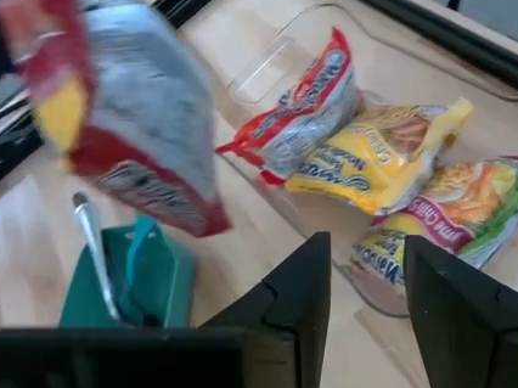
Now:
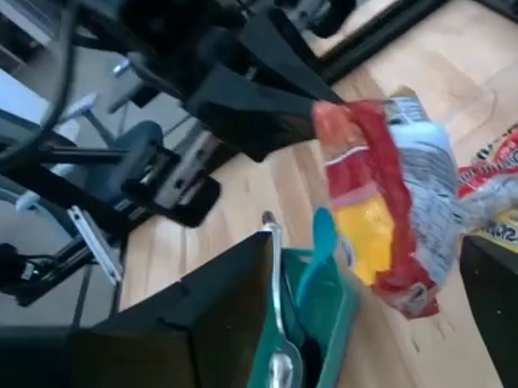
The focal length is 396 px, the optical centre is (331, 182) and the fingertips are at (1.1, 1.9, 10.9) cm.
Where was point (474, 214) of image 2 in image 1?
[285, 158]
